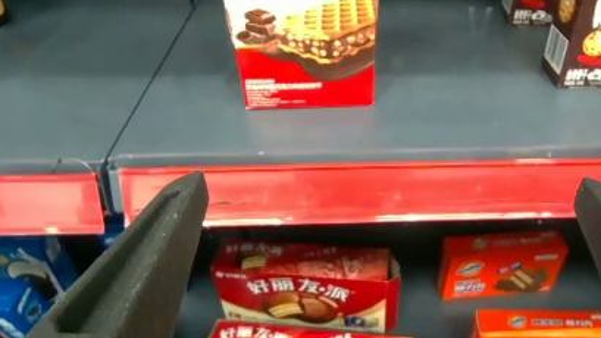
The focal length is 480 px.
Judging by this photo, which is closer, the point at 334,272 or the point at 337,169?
the point at 337,169

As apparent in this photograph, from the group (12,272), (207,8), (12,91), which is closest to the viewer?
(12,91)

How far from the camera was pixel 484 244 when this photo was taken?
64.1cm

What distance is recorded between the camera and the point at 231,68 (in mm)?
430

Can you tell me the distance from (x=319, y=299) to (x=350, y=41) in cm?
40.2

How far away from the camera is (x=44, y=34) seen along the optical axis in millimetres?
508

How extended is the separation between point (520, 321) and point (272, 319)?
33.5 cm

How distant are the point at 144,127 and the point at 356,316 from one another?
1.346 ft

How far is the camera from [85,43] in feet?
1.60

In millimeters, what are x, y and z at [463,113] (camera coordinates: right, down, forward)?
(121, -41, 348)

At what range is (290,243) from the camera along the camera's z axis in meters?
0.68

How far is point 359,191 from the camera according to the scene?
0.31 m

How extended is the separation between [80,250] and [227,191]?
1.669 feet

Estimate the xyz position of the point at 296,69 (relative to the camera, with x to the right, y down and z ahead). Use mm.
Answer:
(-1, -69, 346)

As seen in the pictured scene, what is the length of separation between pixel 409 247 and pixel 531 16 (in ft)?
1.39

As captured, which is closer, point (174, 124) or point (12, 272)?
point (174, 124)

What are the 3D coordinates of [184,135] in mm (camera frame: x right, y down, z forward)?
(-79, -22, 350)

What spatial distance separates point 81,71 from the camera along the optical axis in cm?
44.3

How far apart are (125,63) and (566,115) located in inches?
14.46

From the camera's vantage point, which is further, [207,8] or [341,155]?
[207,8]

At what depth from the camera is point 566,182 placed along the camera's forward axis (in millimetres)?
306

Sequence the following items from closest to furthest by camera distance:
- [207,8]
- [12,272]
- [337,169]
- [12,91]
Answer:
[337,169] < [12,91] < [207,8] < [12,272]

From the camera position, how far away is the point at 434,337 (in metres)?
0.65
